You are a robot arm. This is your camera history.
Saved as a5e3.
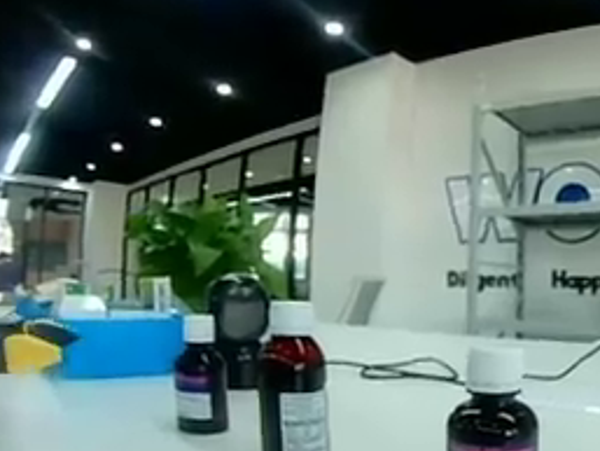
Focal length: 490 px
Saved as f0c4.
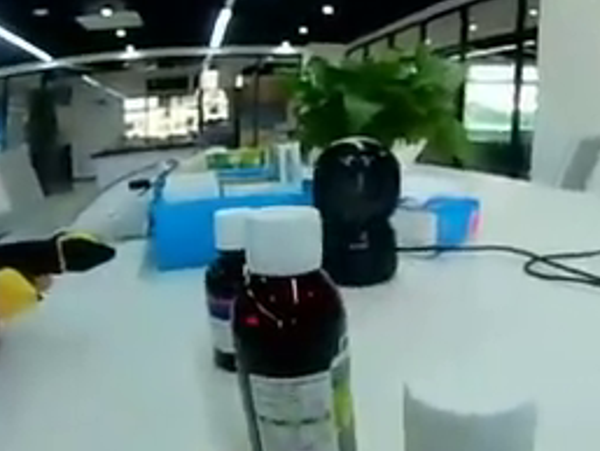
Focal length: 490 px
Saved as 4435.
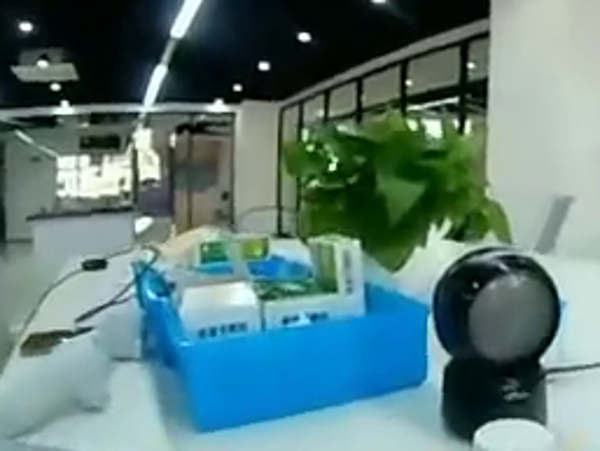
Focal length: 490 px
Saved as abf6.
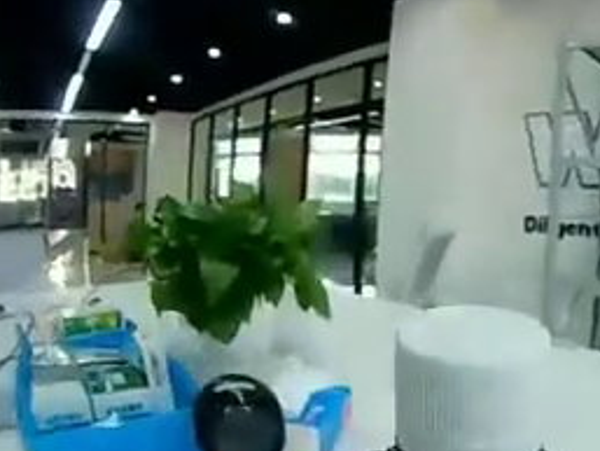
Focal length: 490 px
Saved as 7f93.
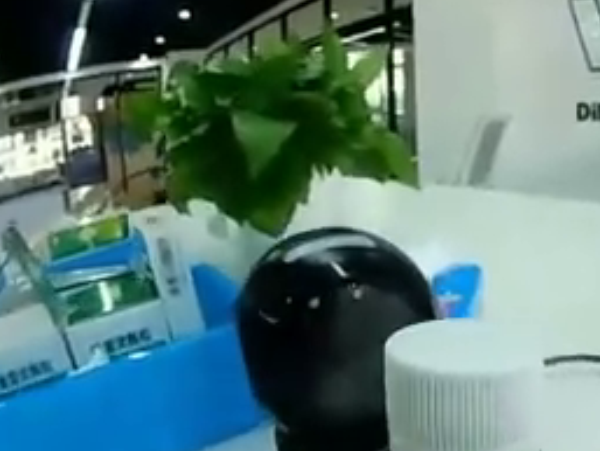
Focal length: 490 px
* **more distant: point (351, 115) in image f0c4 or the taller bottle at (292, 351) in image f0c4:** point (351, 115) in image f0c4
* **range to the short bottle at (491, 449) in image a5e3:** 0.20 meters
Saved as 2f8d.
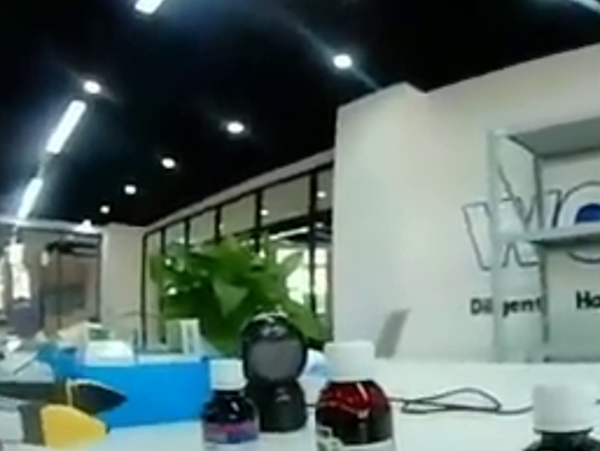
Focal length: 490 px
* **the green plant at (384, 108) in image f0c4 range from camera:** 0.79 meters
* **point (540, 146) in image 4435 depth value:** 2.85 meters
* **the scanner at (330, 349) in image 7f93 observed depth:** 0.18 meters
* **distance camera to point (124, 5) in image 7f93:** 5.33 meters
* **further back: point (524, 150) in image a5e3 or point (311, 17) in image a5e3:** point (311, 17) in image a5e3
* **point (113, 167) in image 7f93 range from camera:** 6.01 meters
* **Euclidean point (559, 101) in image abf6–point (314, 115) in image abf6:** 3.53 meters
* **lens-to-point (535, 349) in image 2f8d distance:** 2.47 meters
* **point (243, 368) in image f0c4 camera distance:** 0.19 meters
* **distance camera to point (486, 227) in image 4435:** 0.73 meters
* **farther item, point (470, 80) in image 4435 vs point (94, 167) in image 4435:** point (94, 167) in image 4435
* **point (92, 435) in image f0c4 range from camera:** 0.25 meters
